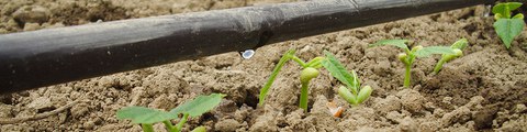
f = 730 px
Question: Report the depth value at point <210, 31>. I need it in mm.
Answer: 403 mm, roughly.

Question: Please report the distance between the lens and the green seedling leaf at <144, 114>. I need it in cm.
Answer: It's about 37.1 cm away.

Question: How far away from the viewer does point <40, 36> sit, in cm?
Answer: Maybe 36.0 cm.

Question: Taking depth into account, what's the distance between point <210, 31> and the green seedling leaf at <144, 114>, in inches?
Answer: Just about 2.5 in.

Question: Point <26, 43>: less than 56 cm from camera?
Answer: yes

